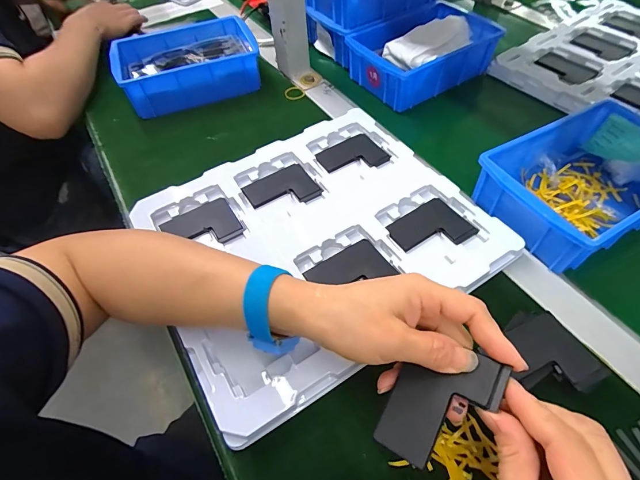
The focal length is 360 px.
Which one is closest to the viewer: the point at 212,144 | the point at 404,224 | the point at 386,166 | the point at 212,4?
the point at 404,224

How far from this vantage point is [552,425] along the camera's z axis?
0.603ft

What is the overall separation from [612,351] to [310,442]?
26.8 cm

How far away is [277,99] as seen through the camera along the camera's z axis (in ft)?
1.80

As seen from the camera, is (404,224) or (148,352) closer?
(404,224)

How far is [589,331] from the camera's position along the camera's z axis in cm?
32.4

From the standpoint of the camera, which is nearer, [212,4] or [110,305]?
[110,305]

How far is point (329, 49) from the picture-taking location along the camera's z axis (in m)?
0.60

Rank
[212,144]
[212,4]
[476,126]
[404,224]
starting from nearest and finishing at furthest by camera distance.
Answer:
[404,224] < [212,144] < [476,126] < [212,4]

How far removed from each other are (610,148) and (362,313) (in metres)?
0.40

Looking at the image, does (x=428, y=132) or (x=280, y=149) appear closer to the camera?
(x=280, y=149)

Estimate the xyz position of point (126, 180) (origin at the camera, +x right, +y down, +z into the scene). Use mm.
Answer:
(-248, -77, 464)

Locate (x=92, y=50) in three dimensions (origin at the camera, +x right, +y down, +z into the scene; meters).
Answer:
(-0.329, -0.274, 0.522)

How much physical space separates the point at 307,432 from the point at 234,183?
0.897 ft

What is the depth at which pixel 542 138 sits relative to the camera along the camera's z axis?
1.321 ft

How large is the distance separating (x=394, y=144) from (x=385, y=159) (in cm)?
2.5

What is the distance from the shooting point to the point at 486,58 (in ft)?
1.79

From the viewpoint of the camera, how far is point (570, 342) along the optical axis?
29.4cm

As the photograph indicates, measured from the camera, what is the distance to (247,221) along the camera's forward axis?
392mm

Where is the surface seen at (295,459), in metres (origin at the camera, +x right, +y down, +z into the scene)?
(-0.018, 0.165, 0.271)

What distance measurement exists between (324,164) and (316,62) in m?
0.29

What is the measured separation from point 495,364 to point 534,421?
0.04 metres

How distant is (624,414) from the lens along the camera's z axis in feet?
0.91
